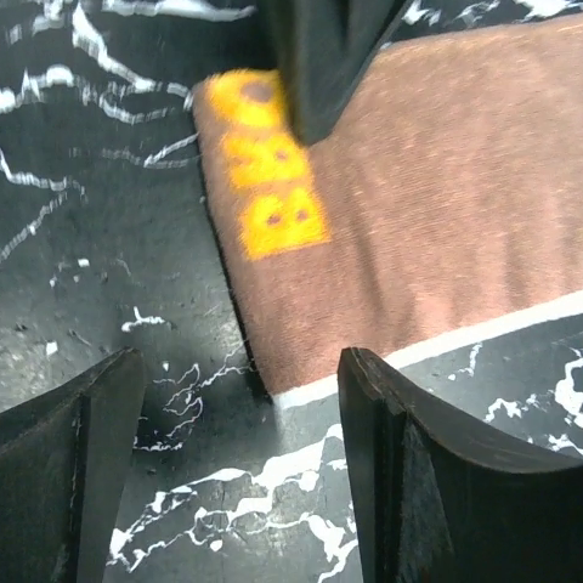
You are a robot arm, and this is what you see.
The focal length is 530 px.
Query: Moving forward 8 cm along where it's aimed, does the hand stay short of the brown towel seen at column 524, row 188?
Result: yep
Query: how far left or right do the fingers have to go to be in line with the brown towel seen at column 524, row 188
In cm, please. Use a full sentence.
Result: The lateral offset of the brown towel seen at column 524, row 188 from the gripper fingertips is 12.0 cm to the right.
